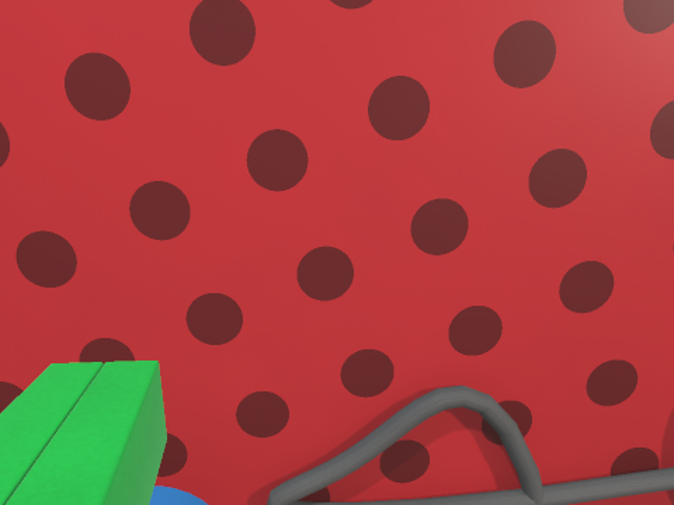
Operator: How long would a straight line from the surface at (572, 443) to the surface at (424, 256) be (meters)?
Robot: 0.089 m.
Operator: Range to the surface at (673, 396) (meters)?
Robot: 0.180 m.
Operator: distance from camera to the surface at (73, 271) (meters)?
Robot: 0.142 m.
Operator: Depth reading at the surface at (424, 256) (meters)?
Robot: 0.155 m.
